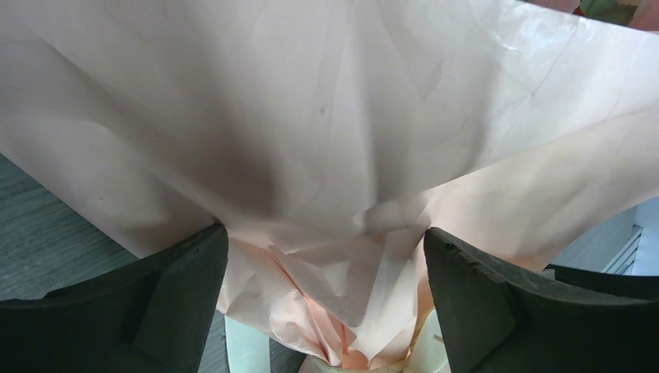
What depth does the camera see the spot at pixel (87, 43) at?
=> 99 mm, roughly.
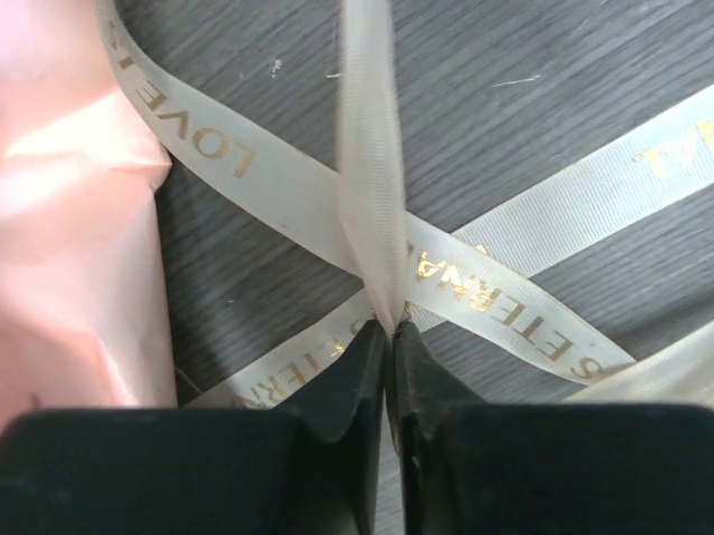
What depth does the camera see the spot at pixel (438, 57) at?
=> 127 mm, roughly.
